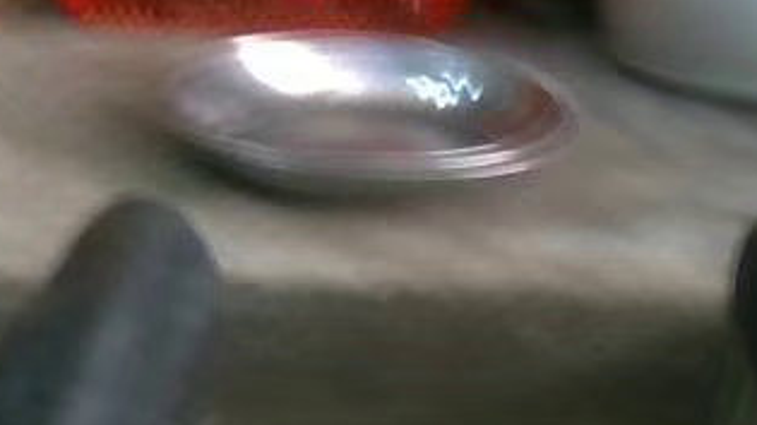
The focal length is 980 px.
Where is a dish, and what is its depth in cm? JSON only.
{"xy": [366, 109], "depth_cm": 49.6}
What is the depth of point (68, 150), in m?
0.433
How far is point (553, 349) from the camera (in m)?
0.347
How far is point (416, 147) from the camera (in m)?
0.456
